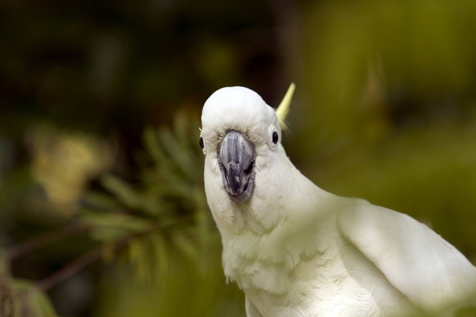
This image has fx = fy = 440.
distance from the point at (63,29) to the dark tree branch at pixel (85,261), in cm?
Around 28.3 cm.

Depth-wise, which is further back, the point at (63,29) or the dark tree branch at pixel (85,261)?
The farther one is the point at (63,29).

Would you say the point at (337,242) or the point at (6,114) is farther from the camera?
The more distant is the point at (6,114).

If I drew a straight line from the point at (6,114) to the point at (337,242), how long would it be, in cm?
Best guess: 43.3 cm.

